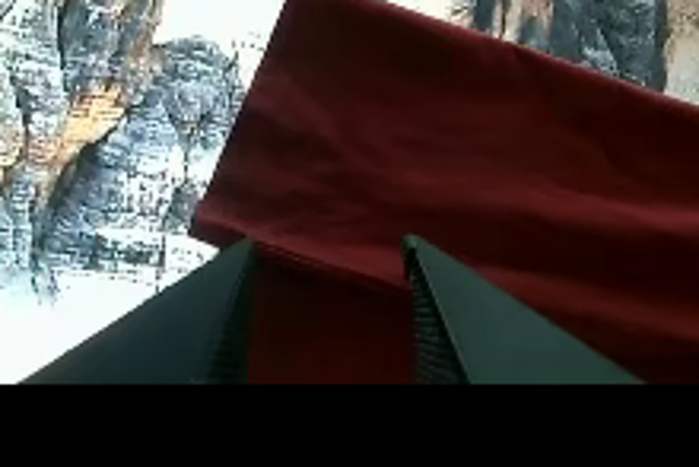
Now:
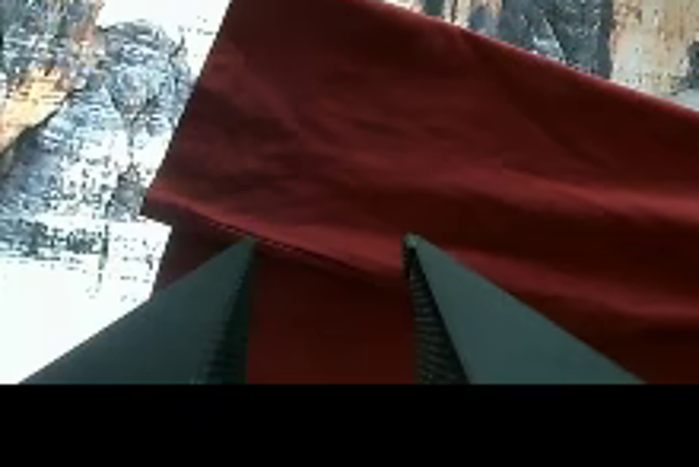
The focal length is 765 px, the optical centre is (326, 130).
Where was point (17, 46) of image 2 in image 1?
[78, 64]
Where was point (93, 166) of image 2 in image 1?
[150, 181]
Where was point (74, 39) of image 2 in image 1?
[132, 56]
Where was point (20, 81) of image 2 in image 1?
[81, 97]
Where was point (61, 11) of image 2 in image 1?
[120, 29]
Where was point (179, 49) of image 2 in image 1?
[233, 64]
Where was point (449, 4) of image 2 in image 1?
[499, 16]
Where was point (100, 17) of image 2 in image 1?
[156, 33]
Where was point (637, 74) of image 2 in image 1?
[694, 84]
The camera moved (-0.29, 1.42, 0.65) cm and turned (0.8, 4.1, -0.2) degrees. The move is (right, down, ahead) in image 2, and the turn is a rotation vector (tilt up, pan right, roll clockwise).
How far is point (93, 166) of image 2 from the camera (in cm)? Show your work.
Match in image 1: (150, 181)
Lens distortion: small
With the camera's turn undone = (150, 181) rotated by (-0.8, -4.1, 0.2) degrees = (91, 192)
Parallax in y = 192 − 166 = 26 px
Pixels from centre = 192 − 130 = 62 px
Depth = (focal length × move down − pixels from centre × move ahead) ÷ parallax = (765 × 1.42 − 62 × 0.65) ÷ 26 = (1086.3 − 40.3) ÷ 26 = 1046 ÷ 26 = 40.2 cm
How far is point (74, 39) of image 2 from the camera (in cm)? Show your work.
Match in image 1: (132, 56)
Lens distortion: small
With the camera's turn undone = (132, 56) rotated by (-0.8, -4.1, 0.2) degrees = (73, 65)
Parallax in y = 65 − 39 = 26 px
Pixels from centre = 65 − 130 = -65 px
Depth = (focal length × move down − pixels from centre × move ahead) ÷ parallax = (765 × 1.42 − (-65) × 0.65) ÷ 26 = (1086.3 − (-42.25)) ÷ 26 = 1128.55 ÷ 26 = 43.4 cm
